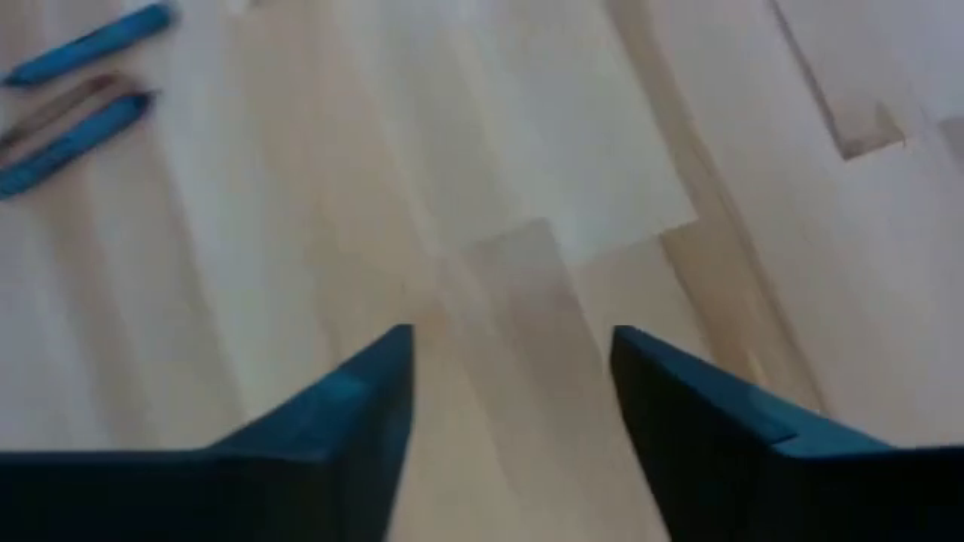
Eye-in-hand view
Question: How far does the blue crayon at (109, 39) sit to either side of the jaws in cm?
Answer: left: 17.0cm

Question: The blue crayon at (109, 39) — depth in cm?
Answer: 21.0cm

